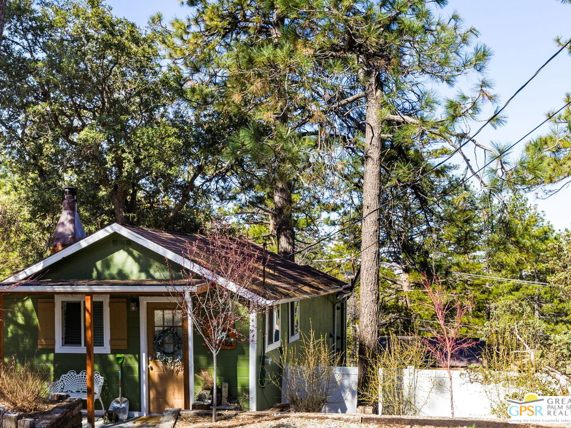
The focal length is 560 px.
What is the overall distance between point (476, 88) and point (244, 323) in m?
6.61

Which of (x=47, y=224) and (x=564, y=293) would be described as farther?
(x=47, y=224)

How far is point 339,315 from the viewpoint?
21016 millimetres

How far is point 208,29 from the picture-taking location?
17591mm

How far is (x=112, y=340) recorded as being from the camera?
11402 millimetres

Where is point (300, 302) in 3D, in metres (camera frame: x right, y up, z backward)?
(0.39, -2.26, -14.42)

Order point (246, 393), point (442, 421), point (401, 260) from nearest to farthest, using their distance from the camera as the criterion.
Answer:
point (442, 421) < point (246, 393) < point (401, 260)

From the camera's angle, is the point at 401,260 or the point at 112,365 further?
the point at 401,260

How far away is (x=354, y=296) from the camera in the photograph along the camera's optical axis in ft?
94.5

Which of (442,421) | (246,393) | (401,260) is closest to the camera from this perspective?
(442,421)

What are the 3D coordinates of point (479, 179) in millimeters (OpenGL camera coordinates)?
(3968, 701, -11623)

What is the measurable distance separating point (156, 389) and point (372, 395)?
4.34m

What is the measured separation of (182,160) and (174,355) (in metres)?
8.31

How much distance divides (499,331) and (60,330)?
862 cm

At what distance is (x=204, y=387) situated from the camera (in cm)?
1092

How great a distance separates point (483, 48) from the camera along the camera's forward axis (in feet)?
39.5

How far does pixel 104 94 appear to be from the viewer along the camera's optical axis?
18.8 m

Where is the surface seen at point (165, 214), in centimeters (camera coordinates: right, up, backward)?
(-433, -1, -2031)

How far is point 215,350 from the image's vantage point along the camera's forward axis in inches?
384

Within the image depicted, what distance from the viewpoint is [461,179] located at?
15236 mm

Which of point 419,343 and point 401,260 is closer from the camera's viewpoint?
point 419,343

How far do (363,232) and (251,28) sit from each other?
8403mm

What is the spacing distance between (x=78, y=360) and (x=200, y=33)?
10.7 meters
